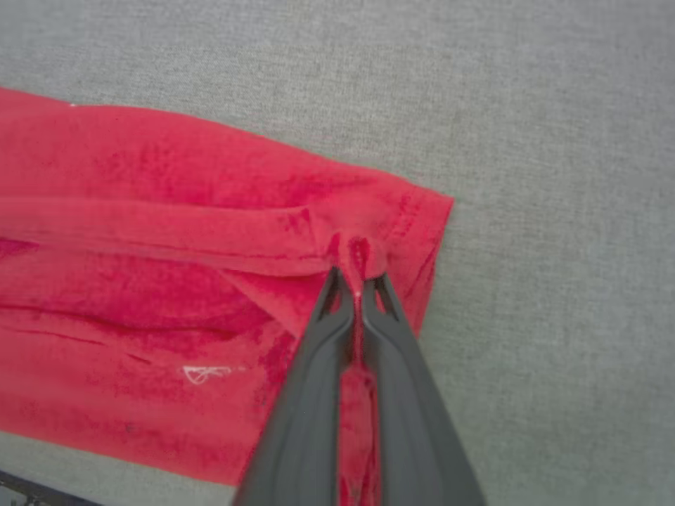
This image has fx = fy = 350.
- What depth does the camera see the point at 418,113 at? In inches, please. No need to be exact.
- Approximately 6 in.
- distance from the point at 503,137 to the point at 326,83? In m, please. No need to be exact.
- 0.08 m
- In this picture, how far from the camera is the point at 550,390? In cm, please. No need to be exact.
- Its depth is about 14 cm.
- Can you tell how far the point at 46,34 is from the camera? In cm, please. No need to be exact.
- The depth is 18 cm.
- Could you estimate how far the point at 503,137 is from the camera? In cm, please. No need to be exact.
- 15 cm from the camera.
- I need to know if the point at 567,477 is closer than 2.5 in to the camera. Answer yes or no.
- No
